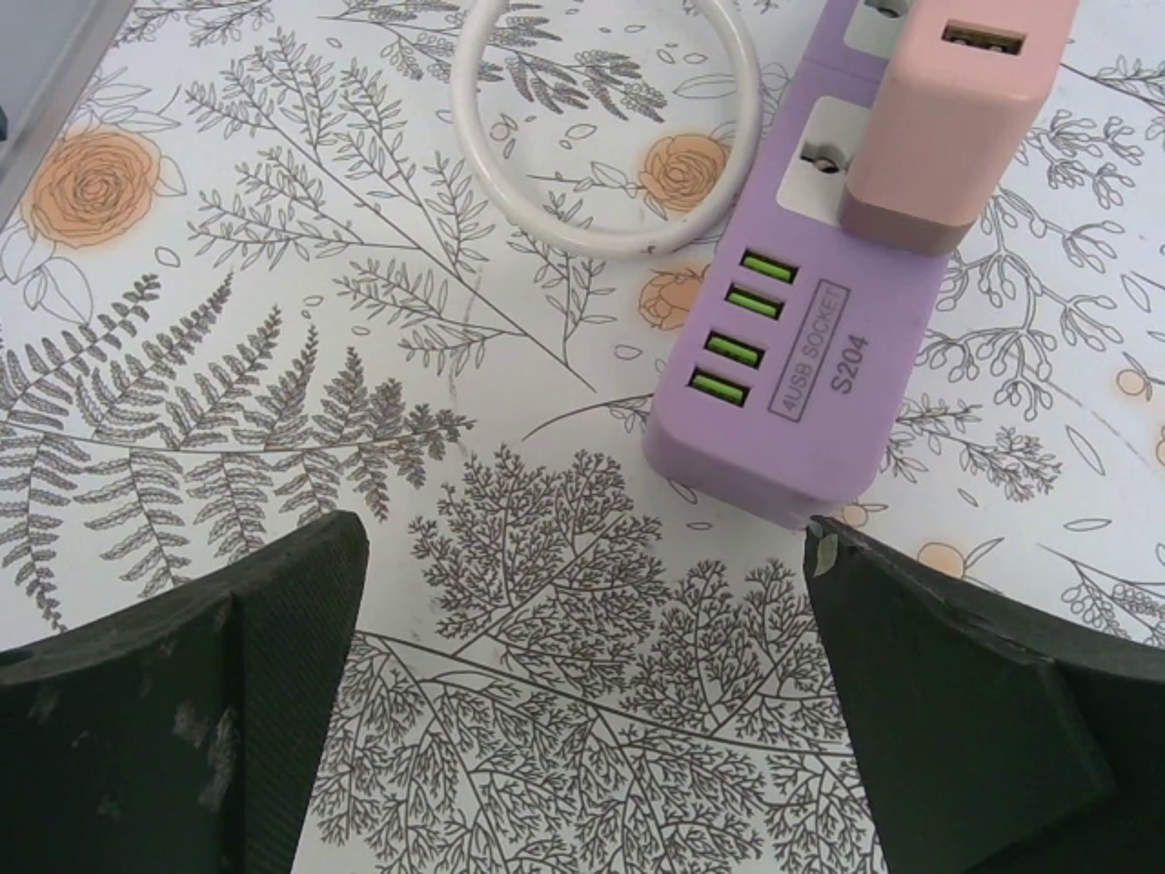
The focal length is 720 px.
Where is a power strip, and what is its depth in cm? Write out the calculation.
Position in the image: (783, 386)
Edge pixels: (730, 223), (933, 309)
Apparent size = √((933 − 730)² + (309 − 223)²) = 220 px
True size ≈ 4.8 cm
Distance = focal length × true size / apparent size = 720 × 4.8 / 220 = 15.7 cm
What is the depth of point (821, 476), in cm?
14.7
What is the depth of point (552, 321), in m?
0.192
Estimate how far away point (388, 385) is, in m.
0.189
